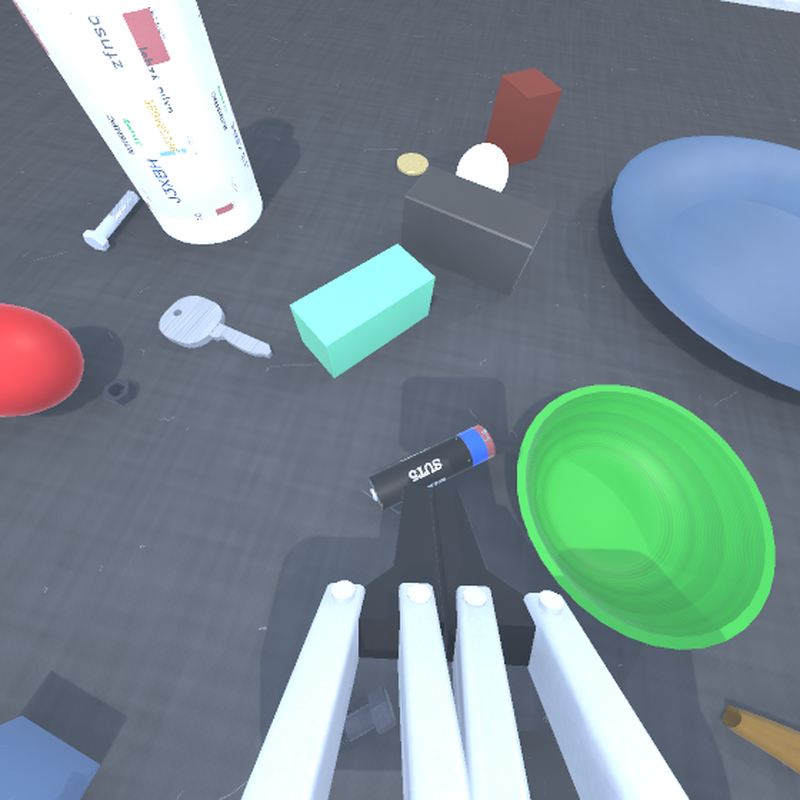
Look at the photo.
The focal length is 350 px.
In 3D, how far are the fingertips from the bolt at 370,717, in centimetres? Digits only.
6.6
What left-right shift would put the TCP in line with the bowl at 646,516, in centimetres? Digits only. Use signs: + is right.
+8.7
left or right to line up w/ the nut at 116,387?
left
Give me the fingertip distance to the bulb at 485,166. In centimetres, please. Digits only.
18.3
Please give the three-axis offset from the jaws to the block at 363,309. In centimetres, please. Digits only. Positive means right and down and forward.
(-2.6, -6.0, +4.9)
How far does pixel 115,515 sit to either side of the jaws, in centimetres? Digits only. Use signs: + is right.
-11.9
